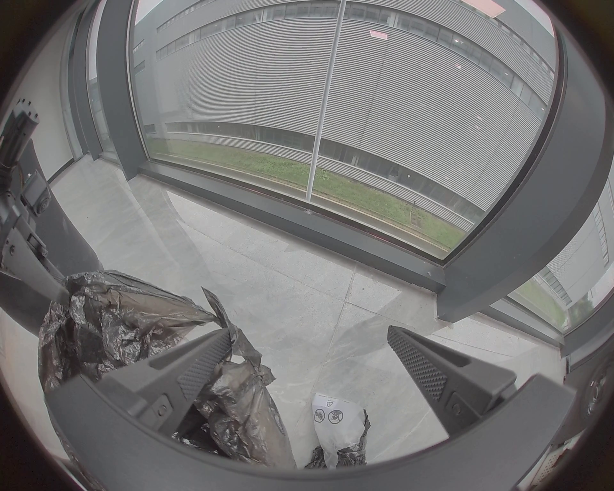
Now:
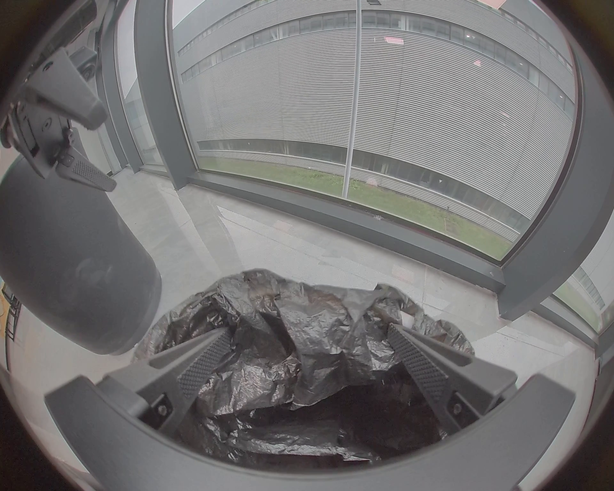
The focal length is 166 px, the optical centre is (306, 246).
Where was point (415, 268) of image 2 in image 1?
[343, 265]
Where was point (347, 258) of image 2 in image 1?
[272, 253]
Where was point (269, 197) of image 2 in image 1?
[206, 189]
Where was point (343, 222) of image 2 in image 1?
[272, 217]
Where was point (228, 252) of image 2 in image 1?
[162, 246]
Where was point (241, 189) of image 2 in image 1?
[183, 181]
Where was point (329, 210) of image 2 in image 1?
[261, 204]
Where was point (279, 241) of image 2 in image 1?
[210, 235]
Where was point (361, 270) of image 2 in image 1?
[284, 266]
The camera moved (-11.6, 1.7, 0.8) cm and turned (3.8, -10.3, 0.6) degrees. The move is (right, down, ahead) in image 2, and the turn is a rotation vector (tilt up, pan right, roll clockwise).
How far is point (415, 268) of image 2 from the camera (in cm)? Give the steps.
Same point in image 1: (343, 265)
Lens distortion: too large to triangulate
Depth ~ 39.0 cm
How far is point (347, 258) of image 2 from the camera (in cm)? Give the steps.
Same point in image 1: (272, 253)
Lens distortion: small
With the camera's turn undone = (272, 253) rotated by (-3.8, 10.3, -0.6) degrees = (302, 264)
Disparity in x = 302 - 347 = -45 px
Pixels from centre = 302 - 306 = -4 px
Depth = (focal length * move right - pixels from centre * move ahead) / disparity = (166 * (-11.6) - (-4) * 0.8) / (-45) = (-1925.6 - (-3.2)) / (-45) = -1922.4 / (-45) = 42.7 cm
